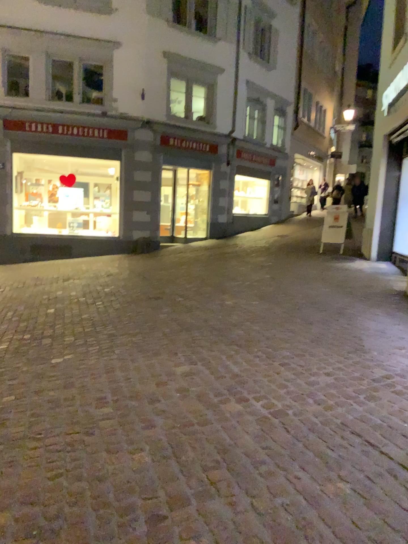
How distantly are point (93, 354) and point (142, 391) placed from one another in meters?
1.01

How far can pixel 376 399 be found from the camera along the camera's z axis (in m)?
2.79

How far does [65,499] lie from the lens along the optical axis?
6.62 feet

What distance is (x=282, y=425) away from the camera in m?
2.53

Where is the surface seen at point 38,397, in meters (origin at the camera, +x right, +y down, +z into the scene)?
(-1.16, 0.93, 3.18)

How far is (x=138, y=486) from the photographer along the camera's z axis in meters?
2.07

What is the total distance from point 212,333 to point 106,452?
2.11 meters

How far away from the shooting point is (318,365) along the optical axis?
3406mm

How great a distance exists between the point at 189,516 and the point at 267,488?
370 mm

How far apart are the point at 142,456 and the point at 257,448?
1.94 ft

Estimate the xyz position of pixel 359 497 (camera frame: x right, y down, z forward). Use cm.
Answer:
(65, 97, 189)

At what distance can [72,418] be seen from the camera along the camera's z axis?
9.25ft

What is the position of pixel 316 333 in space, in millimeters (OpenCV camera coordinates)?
(1067, 636, 4238)

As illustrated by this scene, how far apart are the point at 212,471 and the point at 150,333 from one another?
2.45m

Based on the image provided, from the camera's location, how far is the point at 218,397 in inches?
116

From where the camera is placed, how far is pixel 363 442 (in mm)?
2309

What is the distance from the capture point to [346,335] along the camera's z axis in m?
4.13
